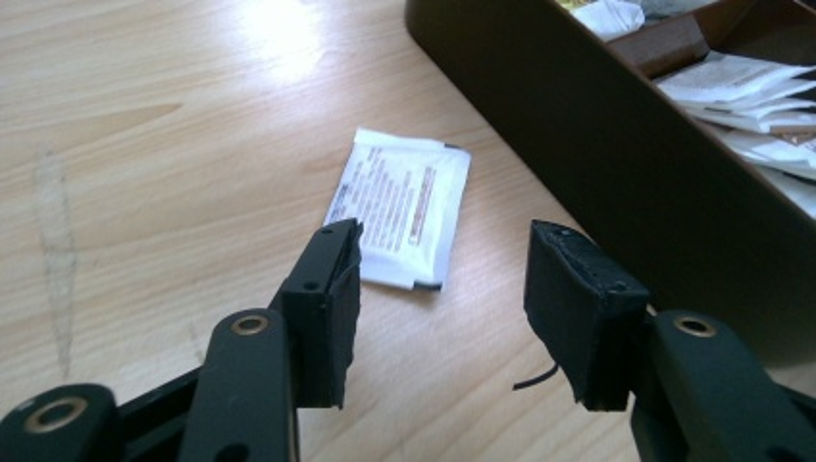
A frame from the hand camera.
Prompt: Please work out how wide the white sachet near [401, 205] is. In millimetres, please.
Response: It measures about 48 mm.

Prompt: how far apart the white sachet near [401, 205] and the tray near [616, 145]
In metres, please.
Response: Roughly 0.078 m.

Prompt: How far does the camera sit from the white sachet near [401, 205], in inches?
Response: 6.3 in from the camera.

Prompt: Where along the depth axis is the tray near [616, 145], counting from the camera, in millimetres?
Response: 141 mm or so.

